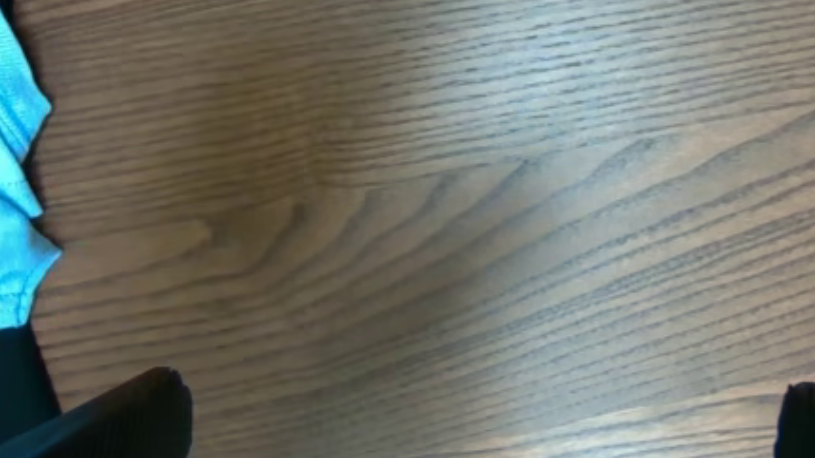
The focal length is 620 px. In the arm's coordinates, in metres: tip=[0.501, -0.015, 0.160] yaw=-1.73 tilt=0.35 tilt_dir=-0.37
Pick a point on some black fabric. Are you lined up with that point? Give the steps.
Black fabric: pixel (6, 403)
Spot straight below the gripper: (456, 221)
Offset right in the picture: about -0.182 m
Offset up in the picture: about -0.073 m
Picture right, in the arm's axes = (cos(yaw), sin(yaw)) = (cos(-1.73), sin(-1.73)) = (-0.159, -0.987)
Picture up, in the arm's axes = (-sin(yaw), cos(yaw)) = (0.987, -0.159)
Move = offset right * picture right + offset up * picture up = -0.182 * (-0.159, -0.987) + (-0.073) * (0.987, -0.159) = (-0.043, 0.191) m
New position = tip + move = (0.501, -0.015) + (-0.043, 0.191) = (0.458, 0.176) m
Length of the move = sqrt((-0.043)^2 + 0.191^2) = 0.196 m
Lined up (within 0.02 m)? 0.196 >= 0.02, so no
